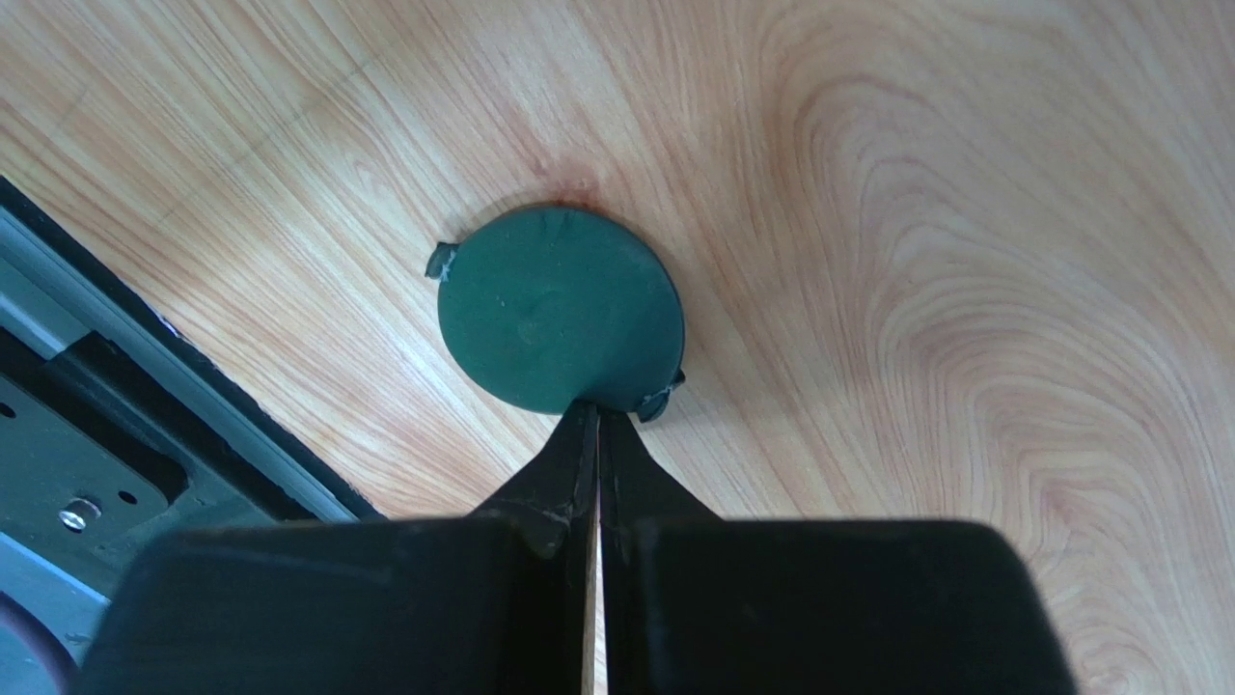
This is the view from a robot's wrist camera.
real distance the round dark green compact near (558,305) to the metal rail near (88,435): 15.5 cm
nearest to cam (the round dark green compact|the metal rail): the round dark green compact
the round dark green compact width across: 5.3 cm
